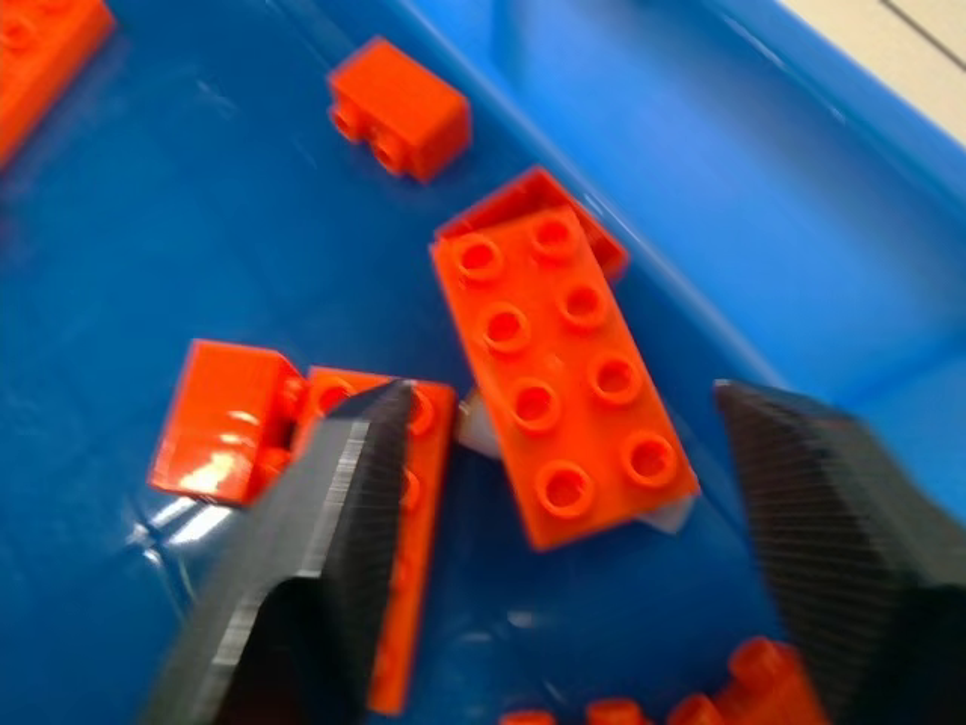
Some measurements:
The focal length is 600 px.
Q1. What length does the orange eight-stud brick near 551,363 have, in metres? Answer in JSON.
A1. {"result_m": 0.060}

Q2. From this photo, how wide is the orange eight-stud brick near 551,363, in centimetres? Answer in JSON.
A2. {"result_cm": 3.0}

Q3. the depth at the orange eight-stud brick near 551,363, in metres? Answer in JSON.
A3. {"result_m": 0.110}

